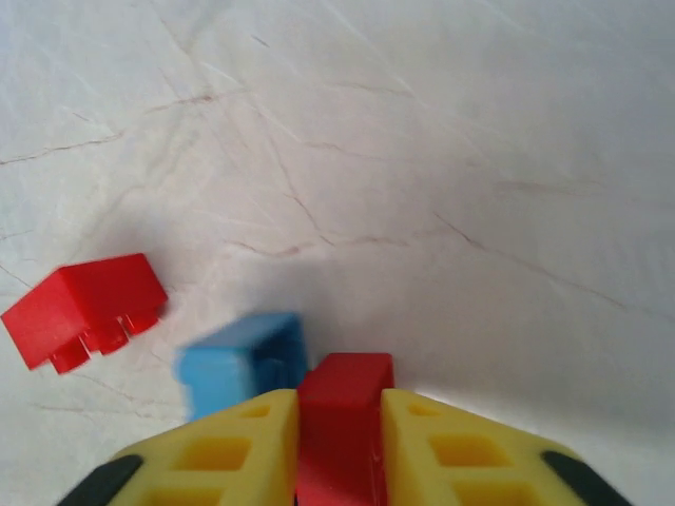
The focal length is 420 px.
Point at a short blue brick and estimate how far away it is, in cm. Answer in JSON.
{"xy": [254, 357], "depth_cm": 10.2}
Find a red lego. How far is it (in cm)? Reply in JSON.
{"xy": [88, 305], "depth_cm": 11.6}
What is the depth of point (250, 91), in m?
0.122
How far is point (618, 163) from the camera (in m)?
0.095
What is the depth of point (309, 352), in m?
0.126
